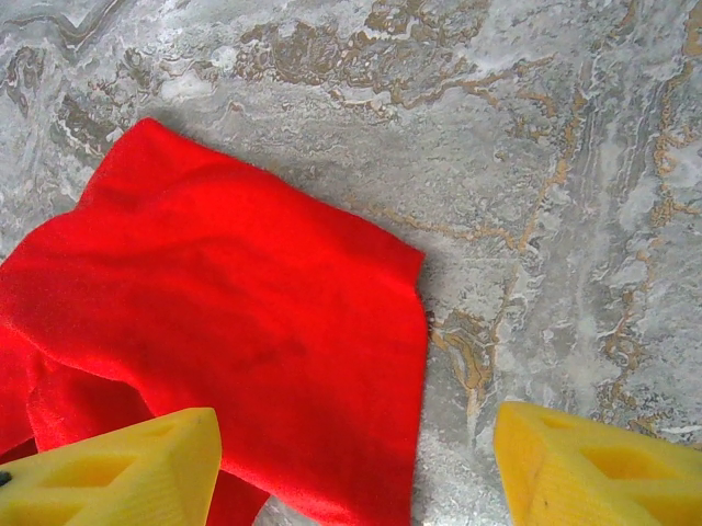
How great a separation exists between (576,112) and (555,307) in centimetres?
6.6

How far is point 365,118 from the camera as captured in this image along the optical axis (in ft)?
0.586

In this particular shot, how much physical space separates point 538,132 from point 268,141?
119 millimetres

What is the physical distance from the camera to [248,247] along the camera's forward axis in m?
0.197

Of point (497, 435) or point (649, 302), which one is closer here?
point (497, 435)

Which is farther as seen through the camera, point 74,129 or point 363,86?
point 74,129

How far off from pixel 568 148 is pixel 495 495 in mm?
127

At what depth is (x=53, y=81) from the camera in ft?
0.942

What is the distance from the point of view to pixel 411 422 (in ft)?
0.558

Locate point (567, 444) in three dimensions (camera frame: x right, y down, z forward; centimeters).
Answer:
(3.6, 3.0, 7.1)

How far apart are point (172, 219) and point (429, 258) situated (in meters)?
0.130

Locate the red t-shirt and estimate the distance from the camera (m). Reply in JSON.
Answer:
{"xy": [231, 341], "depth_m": 0.193}

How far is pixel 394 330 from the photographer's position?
0.564 ft

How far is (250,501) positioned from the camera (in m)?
0.192

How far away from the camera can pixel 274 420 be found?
0.582ft

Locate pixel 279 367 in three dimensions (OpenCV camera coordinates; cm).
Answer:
(-3.2, 4.5, 18.7)

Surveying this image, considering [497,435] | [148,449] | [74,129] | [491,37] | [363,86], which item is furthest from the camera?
[74,129]

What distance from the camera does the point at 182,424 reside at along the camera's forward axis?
0.081m
